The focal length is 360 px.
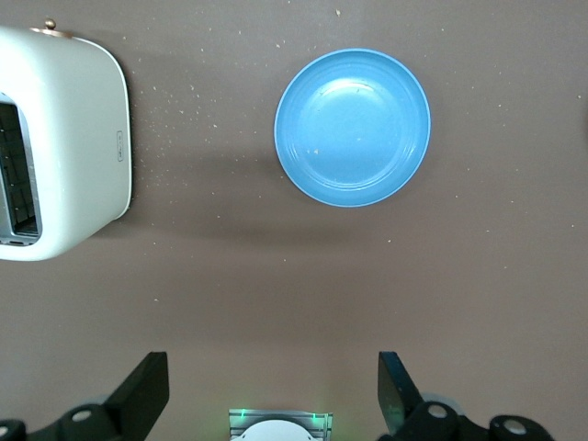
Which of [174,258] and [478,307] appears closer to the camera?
[174,258]

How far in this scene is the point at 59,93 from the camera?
1.055 feet

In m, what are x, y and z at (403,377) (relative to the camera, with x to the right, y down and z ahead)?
(0.038, 0.054, 0.125)

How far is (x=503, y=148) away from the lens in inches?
19.17

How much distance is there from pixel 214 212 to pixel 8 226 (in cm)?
23.7

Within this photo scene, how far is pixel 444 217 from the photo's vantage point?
1.717 ft

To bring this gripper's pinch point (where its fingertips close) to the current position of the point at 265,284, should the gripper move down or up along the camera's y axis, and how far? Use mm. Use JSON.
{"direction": "down", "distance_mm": 33}

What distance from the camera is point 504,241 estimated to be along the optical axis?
0.538 meters

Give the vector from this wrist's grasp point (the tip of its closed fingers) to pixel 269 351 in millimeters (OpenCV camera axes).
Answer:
(-37, 158, 450)

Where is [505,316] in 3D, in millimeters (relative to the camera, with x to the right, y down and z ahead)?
(348, 154, 589)

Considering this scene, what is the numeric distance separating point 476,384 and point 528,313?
0.165m

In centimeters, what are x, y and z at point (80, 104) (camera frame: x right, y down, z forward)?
(-21.5, -11.9, 35.0)

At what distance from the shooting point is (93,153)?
381mm

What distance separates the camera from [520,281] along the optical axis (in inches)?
22.22

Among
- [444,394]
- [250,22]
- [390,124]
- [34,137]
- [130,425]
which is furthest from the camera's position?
[444,394]

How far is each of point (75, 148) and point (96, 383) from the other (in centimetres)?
49.0

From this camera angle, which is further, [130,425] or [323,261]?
[323,261]

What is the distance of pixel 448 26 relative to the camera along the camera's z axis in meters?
0.432

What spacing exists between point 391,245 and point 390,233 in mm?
20

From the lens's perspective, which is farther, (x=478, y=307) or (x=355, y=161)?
(x=478, y=307)

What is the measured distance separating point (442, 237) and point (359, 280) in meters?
0.141

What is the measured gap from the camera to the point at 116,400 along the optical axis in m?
0.114

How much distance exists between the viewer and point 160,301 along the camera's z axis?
575 millimetres

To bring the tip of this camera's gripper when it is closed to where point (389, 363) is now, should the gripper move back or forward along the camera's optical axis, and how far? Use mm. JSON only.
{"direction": "back", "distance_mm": 28}

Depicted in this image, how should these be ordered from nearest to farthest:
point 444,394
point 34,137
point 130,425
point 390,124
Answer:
point 130,425 < point 34,137 < point 390,124 < point 444,394

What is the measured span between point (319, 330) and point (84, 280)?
1.267 feet

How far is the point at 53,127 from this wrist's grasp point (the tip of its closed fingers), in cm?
30.5
